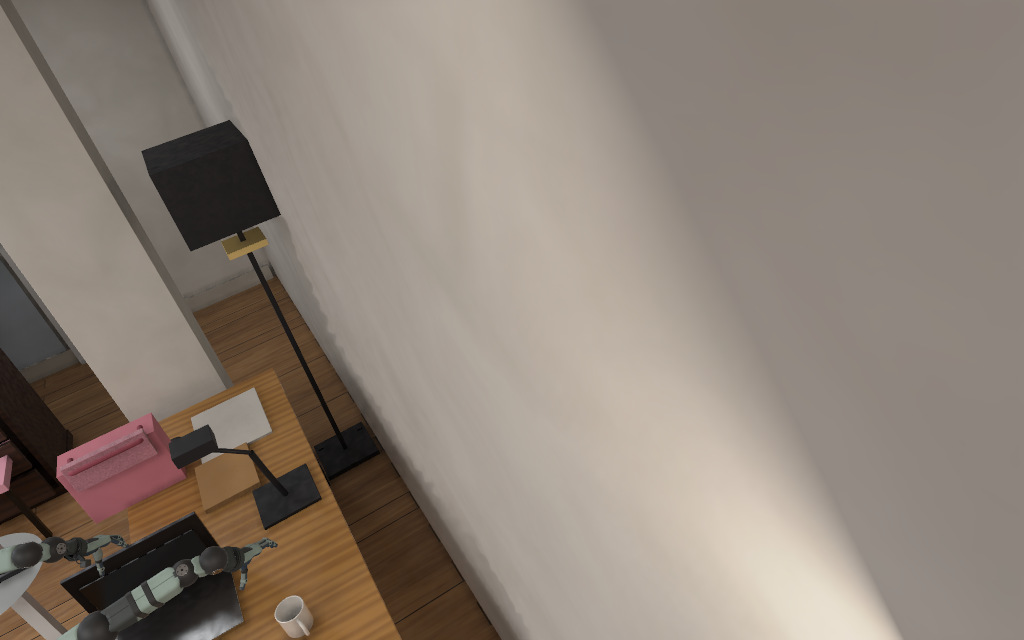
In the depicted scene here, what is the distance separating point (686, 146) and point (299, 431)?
274.5 cm

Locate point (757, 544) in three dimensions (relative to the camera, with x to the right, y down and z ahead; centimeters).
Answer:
(19.4, 17.8, 54.5)

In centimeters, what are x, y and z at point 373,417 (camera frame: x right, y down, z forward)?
(-70.0, 49.3, 348.0)

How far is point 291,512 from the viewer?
2508mm

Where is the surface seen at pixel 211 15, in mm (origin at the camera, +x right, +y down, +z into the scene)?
(-881, -893, 2017)

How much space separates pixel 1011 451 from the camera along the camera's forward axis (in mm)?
304

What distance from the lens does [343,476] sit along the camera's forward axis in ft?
12.251

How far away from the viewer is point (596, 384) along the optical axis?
27.16 inches

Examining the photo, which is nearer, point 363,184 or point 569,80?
point 569,80

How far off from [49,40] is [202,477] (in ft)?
11.486

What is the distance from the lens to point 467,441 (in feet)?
4.800

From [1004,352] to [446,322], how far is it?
91.2cm

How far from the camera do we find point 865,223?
1.041 ft

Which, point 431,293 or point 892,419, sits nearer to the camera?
point 892,419

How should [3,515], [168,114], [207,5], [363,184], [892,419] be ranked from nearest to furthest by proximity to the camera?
[892,419]
[363,184]
[207,5]
[3,515]
[168,114]

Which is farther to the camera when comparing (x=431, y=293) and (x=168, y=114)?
(x=168, y=114)

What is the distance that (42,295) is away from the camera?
283.7 centimetres

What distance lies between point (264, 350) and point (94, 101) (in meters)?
2.061

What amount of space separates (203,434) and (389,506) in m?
1.322

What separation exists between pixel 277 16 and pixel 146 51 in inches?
171.02

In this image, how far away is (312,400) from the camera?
171.16 inches

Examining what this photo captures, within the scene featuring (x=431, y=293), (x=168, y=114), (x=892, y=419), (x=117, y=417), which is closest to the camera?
(x=892, y=419)

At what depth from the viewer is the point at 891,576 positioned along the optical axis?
0.416 meters
